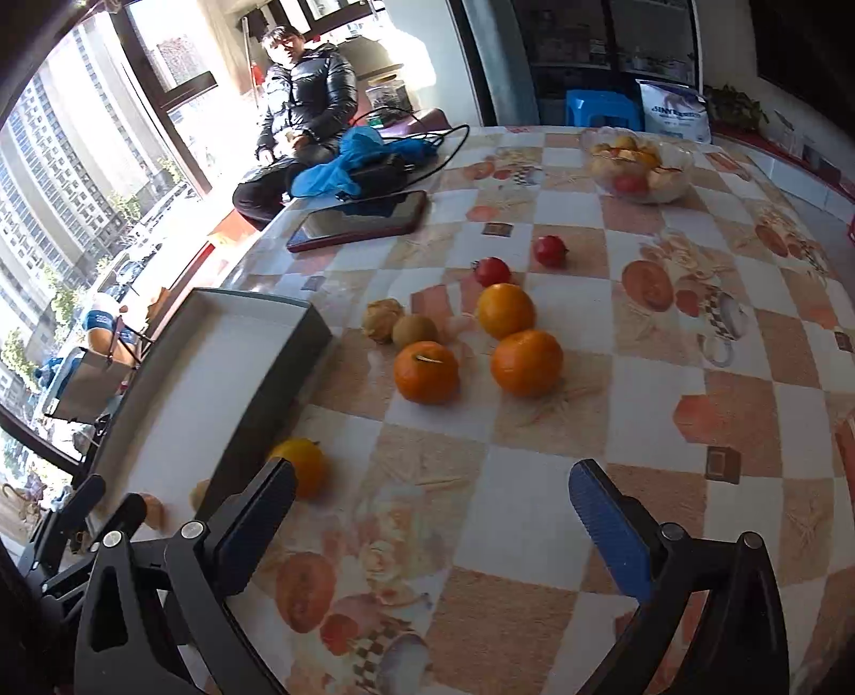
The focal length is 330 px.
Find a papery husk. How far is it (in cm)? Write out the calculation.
Position in the image: (382, 318)
Opposite edges: (371, 338), (391, 298)
Apparent span = sqrt((391 - 371)^2 + (338 - 298)^2) = 45 px
Real span: about 2.9 cm
Distance from the camera = focal length * real span / apparent span = 330 * 2.9 / 45 = 21.3 cm
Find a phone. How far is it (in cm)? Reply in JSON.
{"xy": [359, 219], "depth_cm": 32.2}
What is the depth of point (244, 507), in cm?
7.5
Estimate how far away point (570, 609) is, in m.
0.110
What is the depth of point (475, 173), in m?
0.335
